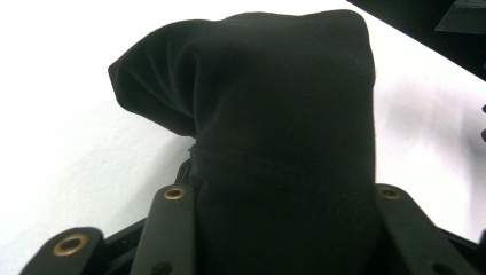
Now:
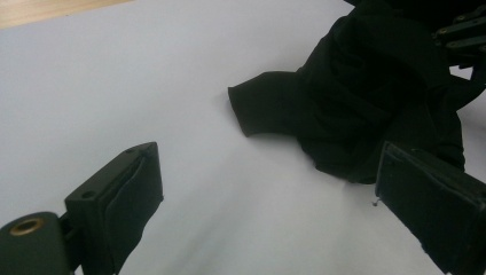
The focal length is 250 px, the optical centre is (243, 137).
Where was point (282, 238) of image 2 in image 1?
hidden
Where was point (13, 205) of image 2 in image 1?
out of view
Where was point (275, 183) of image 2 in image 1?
hidden
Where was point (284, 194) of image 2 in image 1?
hidden
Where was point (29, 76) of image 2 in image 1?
out of view
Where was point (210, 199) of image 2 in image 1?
[140, 205]
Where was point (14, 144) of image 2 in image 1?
out of view
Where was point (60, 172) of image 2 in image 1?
out of view
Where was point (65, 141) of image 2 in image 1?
out of view
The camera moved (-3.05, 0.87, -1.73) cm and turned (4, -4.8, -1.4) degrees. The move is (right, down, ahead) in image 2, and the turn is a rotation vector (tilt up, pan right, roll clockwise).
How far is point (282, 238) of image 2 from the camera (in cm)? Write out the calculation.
Same point in image 1: hidden, so can't triangulate
Depth by eye ≈ 17.1 cm
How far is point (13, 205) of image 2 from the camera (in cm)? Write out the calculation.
Same point in image 1: out of view, so can't triangulate
Depth by eye ≈ 15.2 cm
